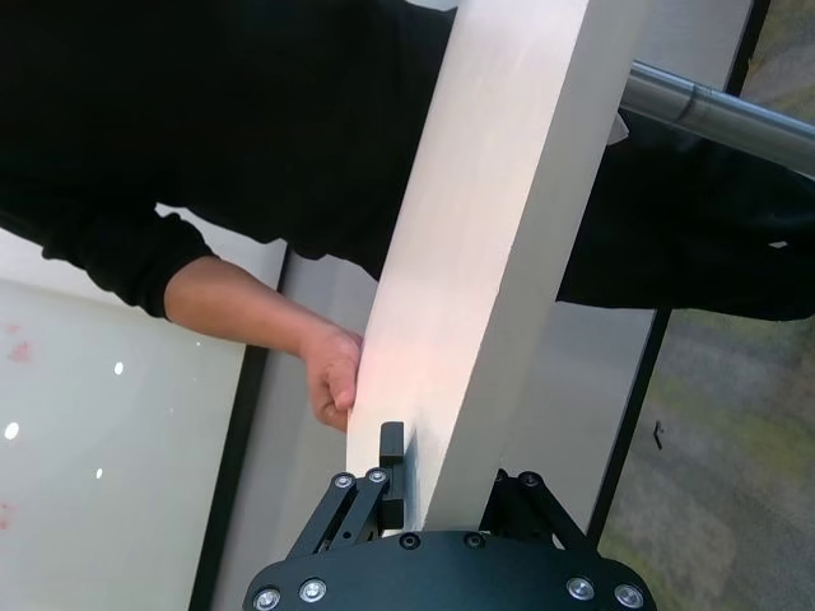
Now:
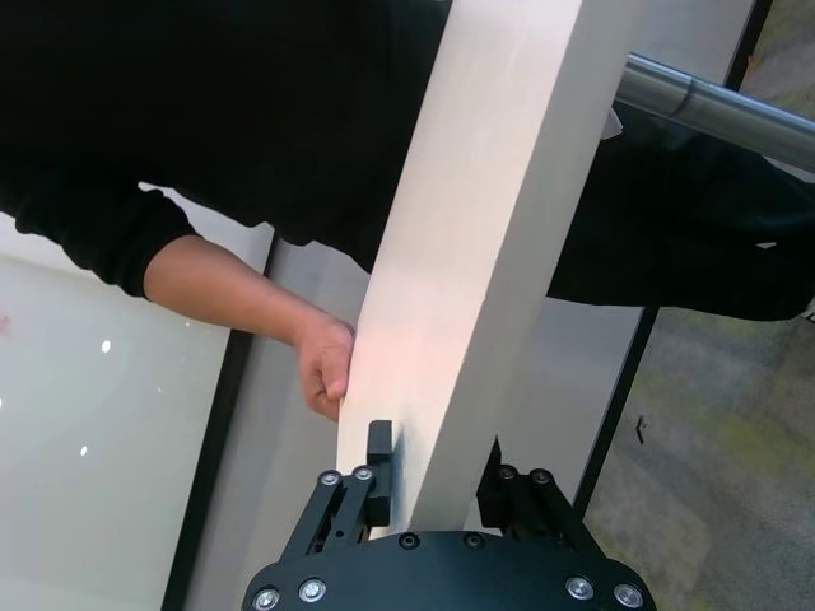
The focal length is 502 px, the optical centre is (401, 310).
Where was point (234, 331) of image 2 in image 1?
[250, 346]
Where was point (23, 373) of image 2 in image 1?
[40, 396]
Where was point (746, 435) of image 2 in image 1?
[767, 438]
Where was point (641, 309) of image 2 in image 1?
[653, 314]
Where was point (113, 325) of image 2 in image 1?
[127, 346]
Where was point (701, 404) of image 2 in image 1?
[718, 407]
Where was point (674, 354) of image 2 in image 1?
[688, 358]
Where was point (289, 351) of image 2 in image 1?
[300, 364]
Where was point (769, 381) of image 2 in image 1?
[788, 382]
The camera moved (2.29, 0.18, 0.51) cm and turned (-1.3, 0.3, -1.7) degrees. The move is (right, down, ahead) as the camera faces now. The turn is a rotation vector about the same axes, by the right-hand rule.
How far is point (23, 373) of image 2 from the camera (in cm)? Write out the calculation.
In image 1: (40, 396)
Lens distortion: small
Corrected for the turn = (40, 396) rotated by (1.3, -0.3, 1.7) degrees = (35, 374)
Parallax in x = 35 - 23 = 12 px
Pixels from centre = 35 - 401 = -366 px
Depth = (focal length * move right - pixels from centre * move ahead) / parallax = (502 * 2.29 - (-366) * 0.51) / 12 = (1149.58 - (-186.66)) / 12 = 1336.24 / 12 = 111.4 cm
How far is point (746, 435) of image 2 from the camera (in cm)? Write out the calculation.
In image 1: (767, 438)
Lens distortion: small
Corrected for the turn = (767, 438) rotated by (1.3, -0.3, 1.7) degrees = (757, 436)
Parallax in x = 757 - 746 = 11 px
Pixels from centre = 757 - 401 = 356 px
Depth = (focal length * move right - pixels from centre * move ahead) / parallax = (502 * 2.29 - 356 * 0.51) / 11 = (1149.58 - 181.56) / 11 = 968.02 / 11 = 88.0 cm
